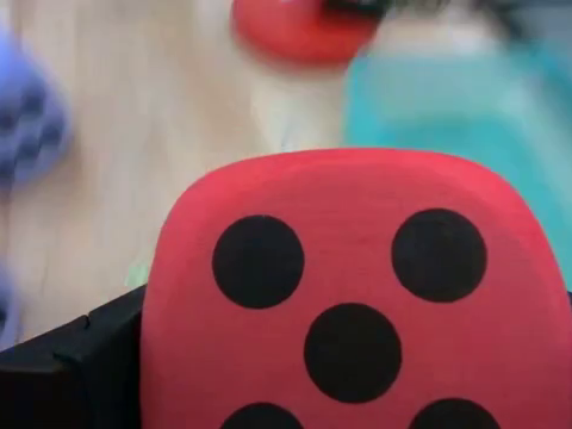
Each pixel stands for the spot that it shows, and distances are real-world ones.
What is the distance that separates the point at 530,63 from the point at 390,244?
331 mm

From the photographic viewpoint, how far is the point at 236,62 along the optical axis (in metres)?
0.37

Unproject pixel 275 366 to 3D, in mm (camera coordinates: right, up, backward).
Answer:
(-2, -26, -65)

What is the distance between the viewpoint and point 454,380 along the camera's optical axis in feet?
0.21

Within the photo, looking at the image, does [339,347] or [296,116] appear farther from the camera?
[296,116]

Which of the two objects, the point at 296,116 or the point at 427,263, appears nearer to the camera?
the point at 427,263

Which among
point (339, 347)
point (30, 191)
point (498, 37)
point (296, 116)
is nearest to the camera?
point (339, 347)

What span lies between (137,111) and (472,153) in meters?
0.29

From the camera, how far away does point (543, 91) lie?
1.028 feet

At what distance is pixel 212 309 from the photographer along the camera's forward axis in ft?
0.22

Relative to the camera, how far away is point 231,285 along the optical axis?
6.8 cm

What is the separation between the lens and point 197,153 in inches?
12.31

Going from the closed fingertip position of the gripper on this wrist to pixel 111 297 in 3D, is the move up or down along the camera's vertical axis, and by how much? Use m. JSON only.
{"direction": "down", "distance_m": 0.034}

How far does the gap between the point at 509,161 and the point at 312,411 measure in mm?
341

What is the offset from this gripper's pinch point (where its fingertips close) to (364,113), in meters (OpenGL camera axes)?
(0.045, 0.097, -0.186)

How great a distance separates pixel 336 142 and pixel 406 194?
270 millimetres

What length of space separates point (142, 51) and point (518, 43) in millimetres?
388

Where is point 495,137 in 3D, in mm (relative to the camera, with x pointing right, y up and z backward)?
(193, 71, -347)

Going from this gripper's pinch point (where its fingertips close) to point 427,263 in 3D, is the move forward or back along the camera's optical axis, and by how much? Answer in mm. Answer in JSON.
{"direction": "back", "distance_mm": 43}

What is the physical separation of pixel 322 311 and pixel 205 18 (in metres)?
0.41

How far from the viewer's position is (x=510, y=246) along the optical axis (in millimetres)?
66

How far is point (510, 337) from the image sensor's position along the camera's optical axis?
6.3cm

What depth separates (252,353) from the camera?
6.6 cm

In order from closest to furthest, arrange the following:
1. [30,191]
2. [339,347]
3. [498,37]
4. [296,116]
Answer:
[339,347], [30,191], [296,116], [498,37]

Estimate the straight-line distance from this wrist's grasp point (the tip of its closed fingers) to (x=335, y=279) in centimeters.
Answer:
4.3

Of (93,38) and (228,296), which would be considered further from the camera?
(93,38)

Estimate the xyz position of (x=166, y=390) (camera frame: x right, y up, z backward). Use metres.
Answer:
(-0.021, -0.030, -0.067)
